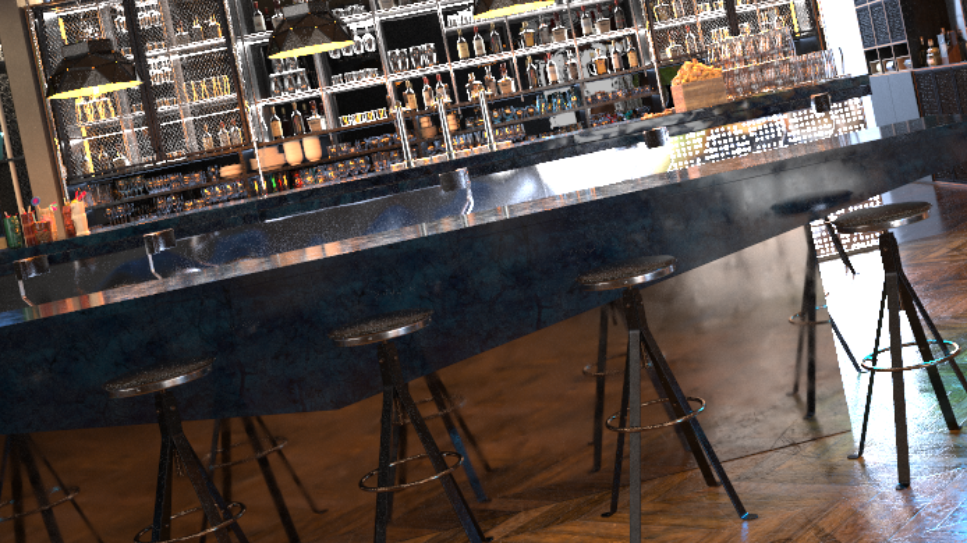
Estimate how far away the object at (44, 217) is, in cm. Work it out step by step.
Edge pixels: (37, 196), (42, 243)
Real span ≈ 30.1 cm
Span in the image = √((42 - 37)² + (243 - 196)²) = 47 px
Focal length ≈ 1240 px
Distance = focal length · real span / span in the image = 1240 · 30.1 / 47 = 794.1 cm
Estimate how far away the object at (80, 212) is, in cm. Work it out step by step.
Edge pixels: (76, 193), (82, 235)
Real span ≈ 27.3 cm
Span in the image = √((82 - 76)² + (235 - 193)²) = 42 px
Distance = focal length · real span / span in the image = 1240 · 27.3 / 42 = 806.0 cm
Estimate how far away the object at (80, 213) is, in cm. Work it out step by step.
Edge pixels: (76, 195), (83, 235)
Real span ≈ 25.6 cm
Span in the image = √((83 - 76)² + (235 - 195)²) = 41 px
Distance = focal length · real span / span in the image = 1240 · 25.6 / 41 = 774.2 cm
